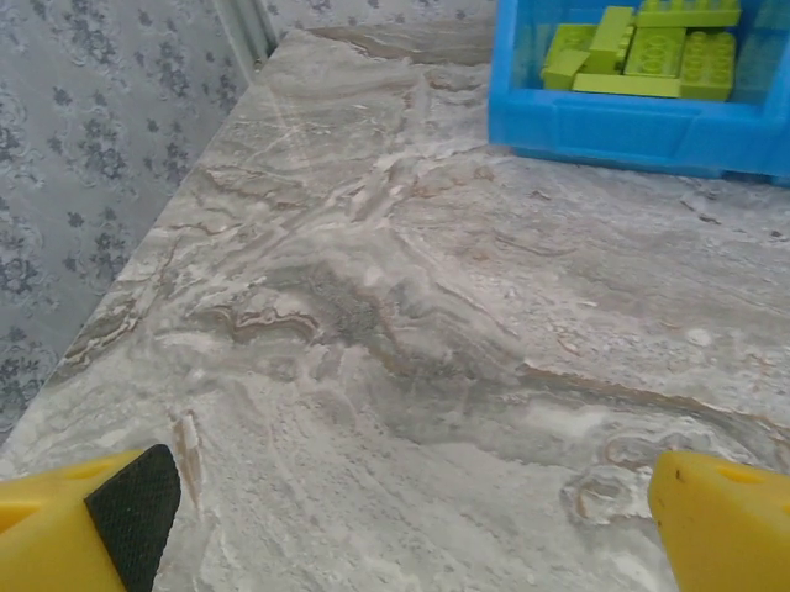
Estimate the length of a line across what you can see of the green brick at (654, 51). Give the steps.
True size ≈ 3.3 cm
Opposite edges: (631, 50), (681, 53)
Apparent size = √((681 − 631)² + (53 − 50)²) = 50 px
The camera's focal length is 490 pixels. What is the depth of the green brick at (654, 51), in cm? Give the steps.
Distance = focal length × true size ÷ apparent size = 490 × 3.3 ÷ 50 = 32.3 cm
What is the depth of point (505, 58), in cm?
27.7
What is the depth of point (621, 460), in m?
0.210
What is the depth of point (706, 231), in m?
0.274
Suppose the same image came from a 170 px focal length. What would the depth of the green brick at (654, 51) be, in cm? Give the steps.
Distance = focal length × true size ÷ apparent size = 170 × 3.3 ÷ 50 = 11.2 cm
